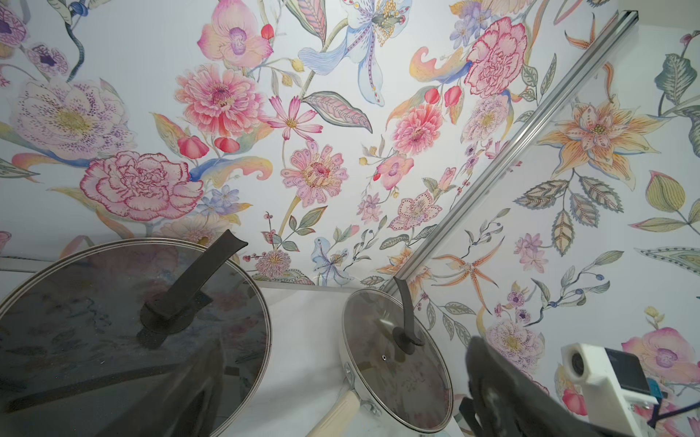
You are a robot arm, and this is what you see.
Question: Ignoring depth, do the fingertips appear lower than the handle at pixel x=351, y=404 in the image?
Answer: No.

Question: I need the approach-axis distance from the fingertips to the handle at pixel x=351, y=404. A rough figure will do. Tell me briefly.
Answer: The handle at pixel x=351, y=404: 160 mm.

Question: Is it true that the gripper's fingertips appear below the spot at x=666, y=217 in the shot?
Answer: Yes.

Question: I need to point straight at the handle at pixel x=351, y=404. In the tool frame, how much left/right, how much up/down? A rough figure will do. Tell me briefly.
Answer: Go 7 mm right and 347 mm down.

